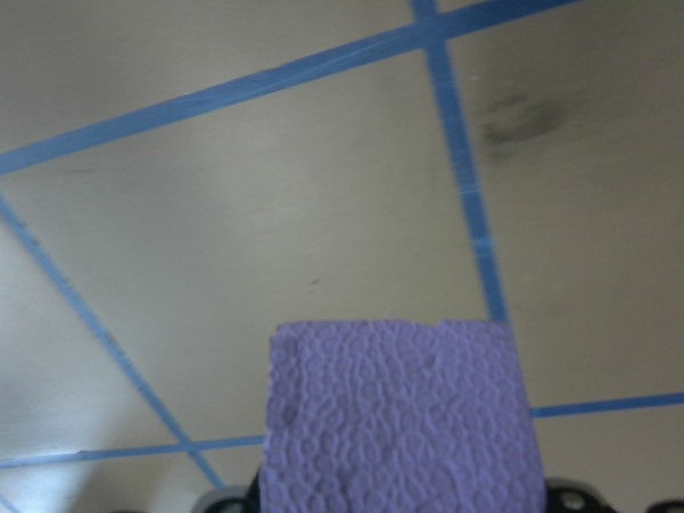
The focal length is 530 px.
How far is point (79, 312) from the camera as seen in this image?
13.10 inches

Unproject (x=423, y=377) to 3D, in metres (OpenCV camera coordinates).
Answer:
(0.018, 0.027, 0.117)

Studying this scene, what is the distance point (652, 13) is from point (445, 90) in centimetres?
8.0

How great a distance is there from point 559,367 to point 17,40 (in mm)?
323

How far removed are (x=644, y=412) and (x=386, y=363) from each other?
0.894ft

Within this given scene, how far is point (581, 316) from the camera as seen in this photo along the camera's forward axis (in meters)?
0.28

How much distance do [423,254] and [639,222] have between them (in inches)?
4.01

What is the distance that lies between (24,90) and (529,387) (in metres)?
0.31

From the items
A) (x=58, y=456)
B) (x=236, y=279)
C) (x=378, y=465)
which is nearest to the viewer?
(x=378, y=465)

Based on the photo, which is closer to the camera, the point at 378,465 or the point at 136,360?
the point at 378,465

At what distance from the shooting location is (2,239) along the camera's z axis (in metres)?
0.30

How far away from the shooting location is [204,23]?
21.8cm

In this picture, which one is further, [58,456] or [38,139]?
[58,456]

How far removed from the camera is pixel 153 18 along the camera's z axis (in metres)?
0.22

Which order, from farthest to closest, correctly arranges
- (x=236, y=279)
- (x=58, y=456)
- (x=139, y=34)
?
(x=58, y=456) → (x=236, y=279) → (x=139, y=34)

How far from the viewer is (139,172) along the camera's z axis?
0.27 metres

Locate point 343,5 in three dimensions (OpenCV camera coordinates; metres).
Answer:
(0.000, -0.099, 0.207)

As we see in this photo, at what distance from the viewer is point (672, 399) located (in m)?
0.31

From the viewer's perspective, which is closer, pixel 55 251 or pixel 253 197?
pixel 253 197

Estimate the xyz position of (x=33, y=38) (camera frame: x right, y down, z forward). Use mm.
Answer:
(-135, -96, 232)

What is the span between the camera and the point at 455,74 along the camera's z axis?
0.22 m

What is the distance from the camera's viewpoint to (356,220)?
0.27 meters
